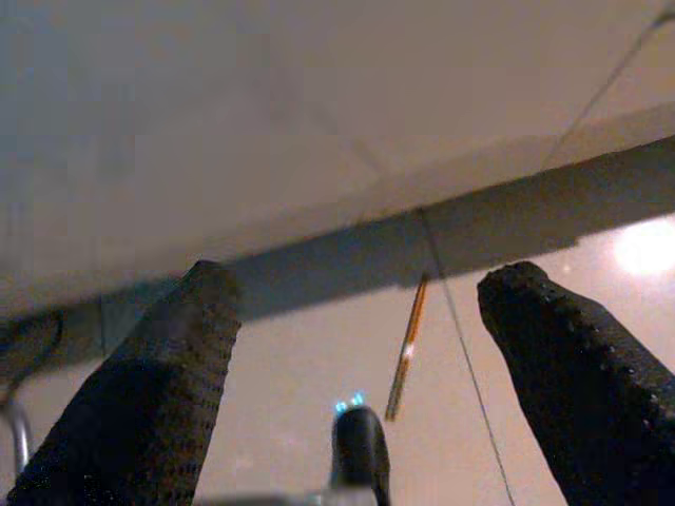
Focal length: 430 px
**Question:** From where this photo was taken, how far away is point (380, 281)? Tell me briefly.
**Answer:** I'd estimate 66.0 cm.

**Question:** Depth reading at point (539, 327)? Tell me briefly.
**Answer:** Roughly 7.8 cm.

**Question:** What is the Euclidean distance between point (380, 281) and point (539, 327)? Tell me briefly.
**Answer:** Best guess: 58.4 cm.

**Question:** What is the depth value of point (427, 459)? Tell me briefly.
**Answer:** Looks like 58.3 cm.

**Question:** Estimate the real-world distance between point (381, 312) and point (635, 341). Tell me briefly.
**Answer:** Roughly 58.8 cm.

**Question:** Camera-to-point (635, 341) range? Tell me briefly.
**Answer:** Roughly 6.8 cm from the viewpoint.

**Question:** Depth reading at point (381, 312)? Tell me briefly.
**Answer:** Its depth is about 64.9 cm.

